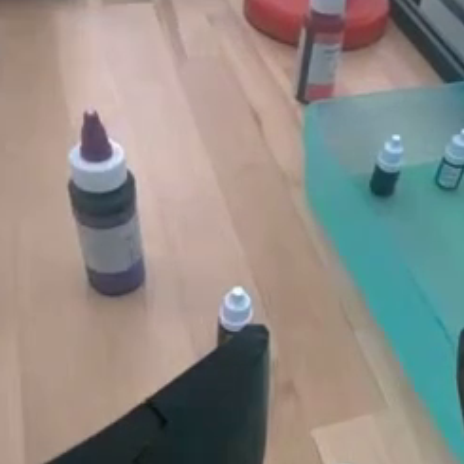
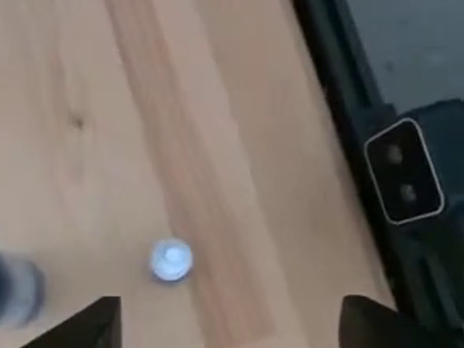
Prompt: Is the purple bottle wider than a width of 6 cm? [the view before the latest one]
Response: no

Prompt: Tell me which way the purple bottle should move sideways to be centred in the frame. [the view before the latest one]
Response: right

